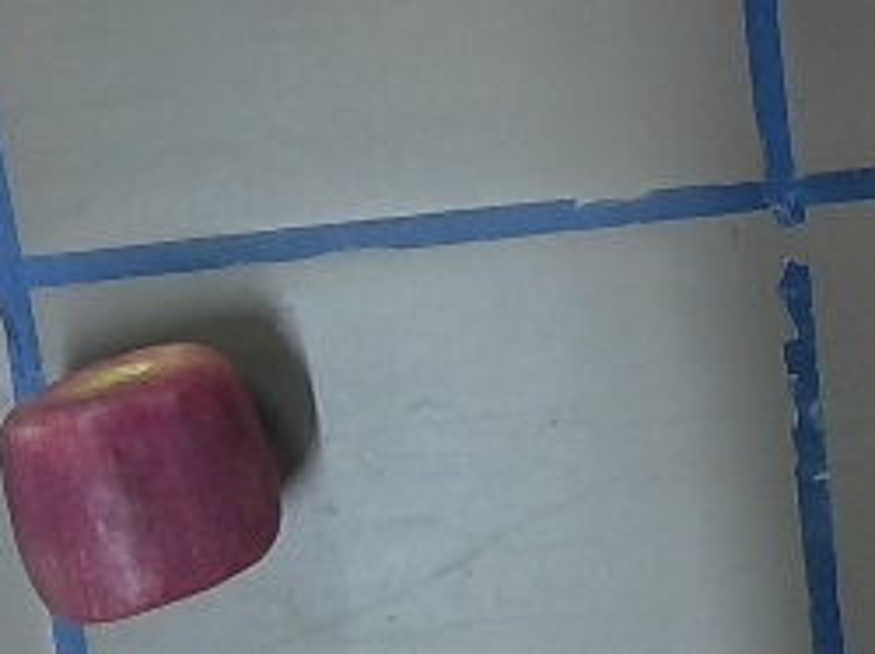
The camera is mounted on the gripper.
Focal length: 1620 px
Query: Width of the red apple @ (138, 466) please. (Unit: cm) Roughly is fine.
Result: 7 cm.
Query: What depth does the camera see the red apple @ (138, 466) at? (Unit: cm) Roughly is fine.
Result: 44 cm.
